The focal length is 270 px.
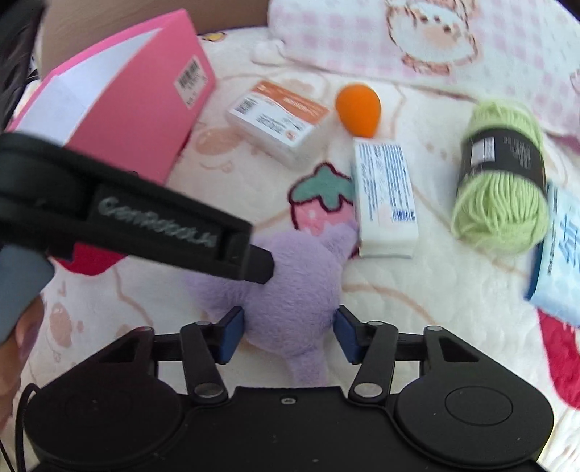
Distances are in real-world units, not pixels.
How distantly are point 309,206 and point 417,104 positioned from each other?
157 millimetres

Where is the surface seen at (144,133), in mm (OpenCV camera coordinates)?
(-116, -96, 184)

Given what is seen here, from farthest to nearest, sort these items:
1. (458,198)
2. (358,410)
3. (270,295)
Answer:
(458,198), (270,295), (358,410)

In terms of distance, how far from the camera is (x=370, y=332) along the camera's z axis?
96mm

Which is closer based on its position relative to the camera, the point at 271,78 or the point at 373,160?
the point at 373,160

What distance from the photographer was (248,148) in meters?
0.229

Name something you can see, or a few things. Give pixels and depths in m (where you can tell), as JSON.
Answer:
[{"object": "blue tissue pack", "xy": [558, 254]}, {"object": "toy", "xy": [290, 291], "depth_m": 0.119}]

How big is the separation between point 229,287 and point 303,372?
0.056 m

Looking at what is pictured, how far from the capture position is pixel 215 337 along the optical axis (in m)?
0.096

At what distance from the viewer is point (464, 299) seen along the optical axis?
156 mm

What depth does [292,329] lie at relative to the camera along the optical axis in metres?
0.118

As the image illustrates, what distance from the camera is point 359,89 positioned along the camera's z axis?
0.189 metres

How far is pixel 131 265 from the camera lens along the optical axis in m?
0.204

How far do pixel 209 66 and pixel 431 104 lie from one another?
23.8cm

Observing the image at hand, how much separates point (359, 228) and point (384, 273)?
0.035 meters

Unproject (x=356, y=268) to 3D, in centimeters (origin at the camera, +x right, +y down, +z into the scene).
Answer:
(4.6, 1.1, 17.6)

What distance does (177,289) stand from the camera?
0.191 m

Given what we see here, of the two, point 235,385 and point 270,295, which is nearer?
point 270,295
